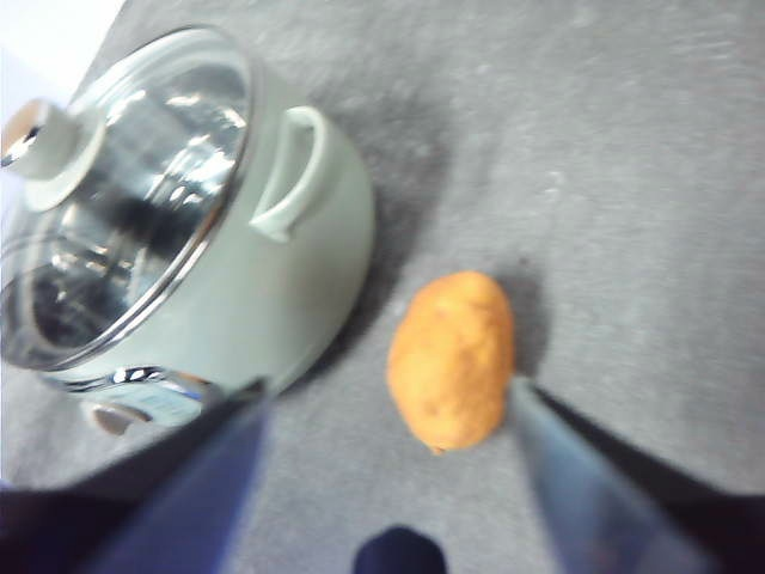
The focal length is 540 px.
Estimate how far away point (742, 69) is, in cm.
30.1
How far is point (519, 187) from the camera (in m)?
0.35
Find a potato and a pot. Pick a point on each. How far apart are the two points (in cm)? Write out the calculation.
Potato: pixel (454, 356), depth ≈ 26.5 cm
Pot: pixel (240, 275), depth ≈ 28.3 cm
Offset in the image plane ≈ 11.7 cm
Depth offset = 28.3 - 26.5 = 1.8 cm
Distance = √(offset in the image plane² + depth offset²) = √(11.7² + 1.8²) = 11.8 cm
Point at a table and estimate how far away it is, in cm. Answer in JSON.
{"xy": [622, 179], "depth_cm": 31.3}
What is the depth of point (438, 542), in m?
0.29
